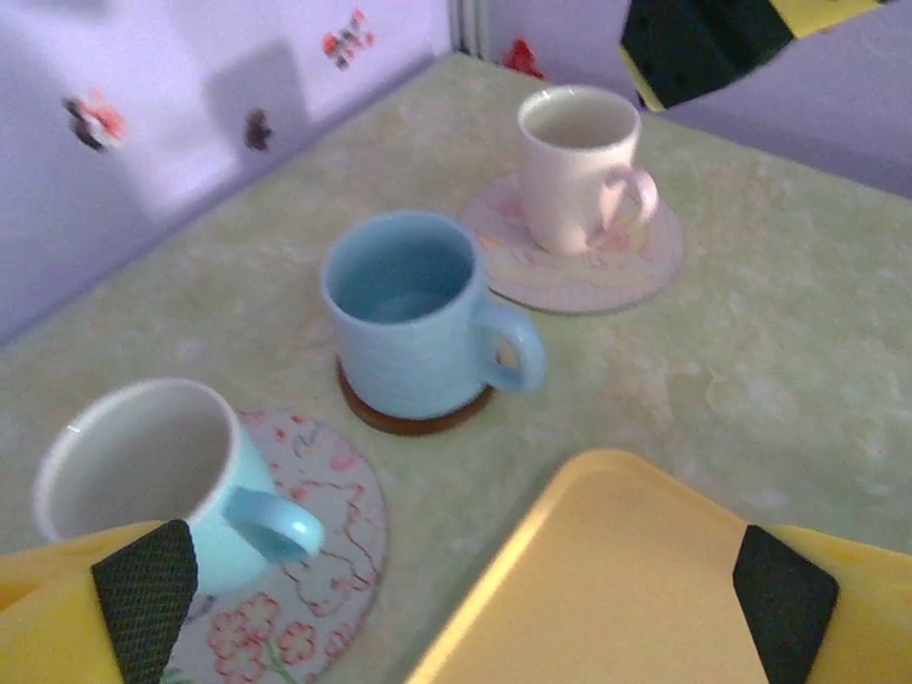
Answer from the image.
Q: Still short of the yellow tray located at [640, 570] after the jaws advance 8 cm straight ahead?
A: yes
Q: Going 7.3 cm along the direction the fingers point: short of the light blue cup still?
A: yes
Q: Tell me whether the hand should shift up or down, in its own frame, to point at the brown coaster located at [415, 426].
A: down
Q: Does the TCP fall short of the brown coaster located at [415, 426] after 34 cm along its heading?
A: no
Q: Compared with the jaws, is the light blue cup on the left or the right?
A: left
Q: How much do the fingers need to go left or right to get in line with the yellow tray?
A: right by 9.3 cm
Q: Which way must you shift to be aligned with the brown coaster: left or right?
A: left
